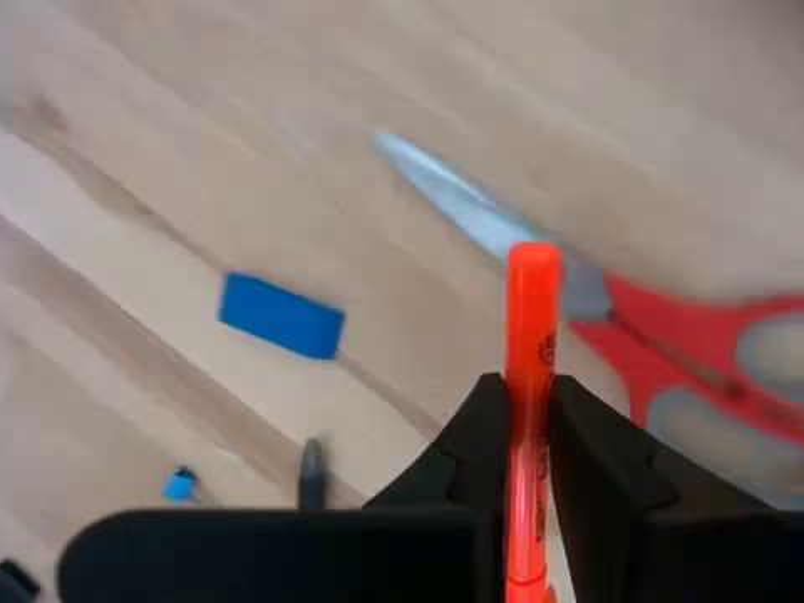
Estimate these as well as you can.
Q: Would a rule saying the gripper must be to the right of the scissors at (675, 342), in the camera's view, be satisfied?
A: no
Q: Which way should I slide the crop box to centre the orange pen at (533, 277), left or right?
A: right
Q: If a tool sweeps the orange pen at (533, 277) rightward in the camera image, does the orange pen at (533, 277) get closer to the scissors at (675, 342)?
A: yes
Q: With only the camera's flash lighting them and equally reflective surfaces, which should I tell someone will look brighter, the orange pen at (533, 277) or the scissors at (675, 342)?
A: the orange pen
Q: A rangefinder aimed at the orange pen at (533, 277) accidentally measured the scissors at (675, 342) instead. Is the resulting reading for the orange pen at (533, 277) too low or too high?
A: too high
